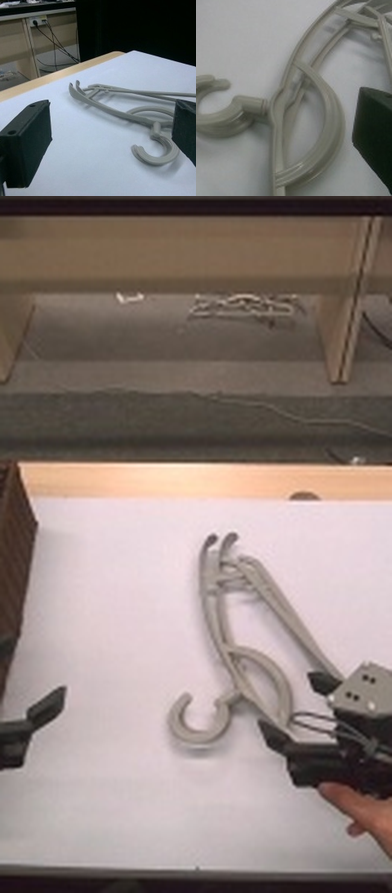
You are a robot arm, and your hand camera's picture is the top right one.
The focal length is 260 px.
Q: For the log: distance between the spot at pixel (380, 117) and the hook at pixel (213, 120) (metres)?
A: 0.139 m
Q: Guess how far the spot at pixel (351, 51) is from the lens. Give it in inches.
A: 12.0 in
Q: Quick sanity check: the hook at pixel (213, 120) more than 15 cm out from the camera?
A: yes
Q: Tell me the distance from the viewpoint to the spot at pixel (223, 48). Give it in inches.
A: 11.0 in
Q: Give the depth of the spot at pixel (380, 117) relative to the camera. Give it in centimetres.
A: 9.3 cm
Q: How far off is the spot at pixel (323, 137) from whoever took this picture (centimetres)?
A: 20.6 cm
